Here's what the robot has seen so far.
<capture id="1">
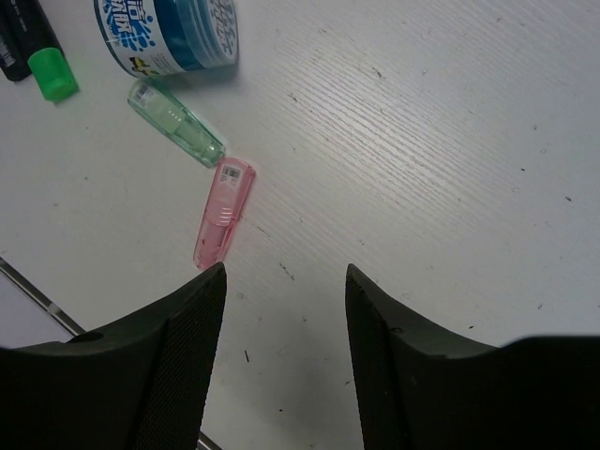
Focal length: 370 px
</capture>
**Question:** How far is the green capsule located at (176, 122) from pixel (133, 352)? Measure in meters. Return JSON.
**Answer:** {"answer_m": 0.232}

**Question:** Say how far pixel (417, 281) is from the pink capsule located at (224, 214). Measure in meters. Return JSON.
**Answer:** {"answer_m": 0.144}

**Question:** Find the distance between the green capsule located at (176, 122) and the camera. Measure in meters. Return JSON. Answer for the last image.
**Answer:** {"answer_m": 0.266}

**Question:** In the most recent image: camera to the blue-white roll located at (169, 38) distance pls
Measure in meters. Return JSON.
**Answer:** {"answer_m": 0.224}

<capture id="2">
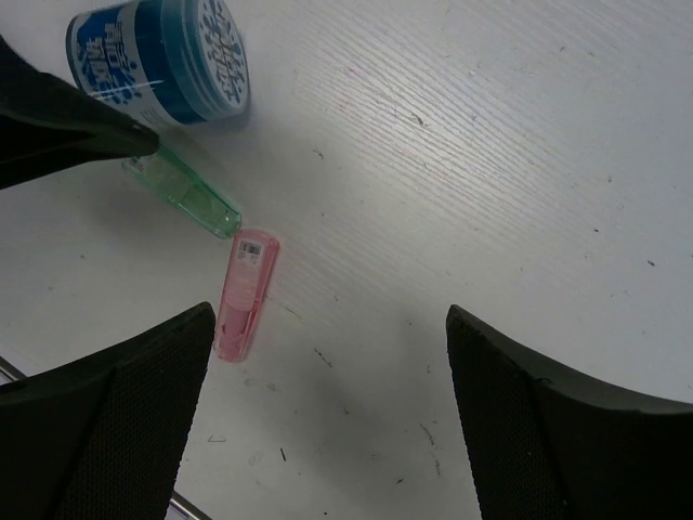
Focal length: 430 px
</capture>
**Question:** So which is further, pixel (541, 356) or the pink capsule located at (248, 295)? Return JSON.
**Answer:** {"answer": "pink capsule located at (248, 295)"}

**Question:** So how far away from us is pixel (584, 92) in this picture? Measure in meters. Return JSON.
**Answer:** {"answer_m": 0.229}

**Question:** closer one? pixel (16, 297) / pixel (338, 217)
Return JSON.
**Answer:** {"answer": "pixel (338, 217)"}

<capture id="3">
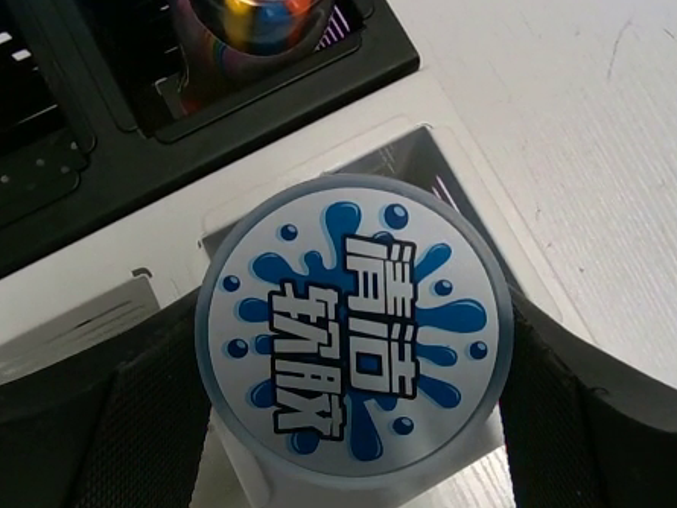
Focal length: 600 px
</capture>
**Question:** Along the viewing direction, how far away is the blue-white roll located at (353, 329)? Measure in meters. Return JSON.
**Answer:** {"answer_m": 0.112}

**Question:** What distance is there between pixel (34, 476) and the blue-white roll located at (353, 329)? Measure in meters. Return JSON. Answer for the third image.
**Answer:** {"answer_m": 0.057}

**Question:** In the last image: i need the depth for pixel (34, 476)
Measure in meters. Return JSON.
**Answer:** {"answer_m": 0.070}

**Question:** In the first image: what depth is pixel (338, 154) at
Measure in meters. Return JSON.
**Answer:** {"answer_m": 0.261}

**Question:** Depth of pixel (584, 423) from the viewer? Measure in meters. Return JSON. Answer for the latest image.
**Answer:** {"answer_m": 0.078}

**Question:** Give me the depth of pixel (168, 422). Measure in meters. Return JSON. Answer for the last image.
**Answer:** {"answer_m": 0.110}

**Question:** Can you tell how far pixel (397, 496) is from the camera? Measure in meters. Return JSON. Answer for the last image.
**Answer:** {"answer_m": 0.158}

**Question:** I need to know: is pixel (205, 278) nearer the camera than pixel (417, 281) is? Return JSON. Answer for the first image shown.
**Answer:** {"answer": true}

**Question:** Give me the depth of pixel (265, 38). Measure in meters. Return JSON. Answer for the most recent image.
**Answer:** {"answer_m": 0.169}

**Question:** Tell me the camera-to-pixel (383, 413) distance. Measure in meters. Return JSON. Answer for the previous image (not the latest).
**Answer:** {"answer_m": 0.263}

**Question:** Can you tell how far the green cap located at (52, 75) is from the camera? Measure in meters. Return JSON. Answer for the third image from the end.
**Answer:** {"answer_m": 0.277}

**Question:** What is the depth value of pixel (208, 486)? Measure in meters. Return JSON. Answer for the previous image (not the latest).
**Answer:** {"answer_m": 0.288}

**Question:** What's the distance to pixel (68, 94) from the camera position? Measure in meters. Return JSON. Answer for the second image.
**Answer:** {"answer_m": 0.140}

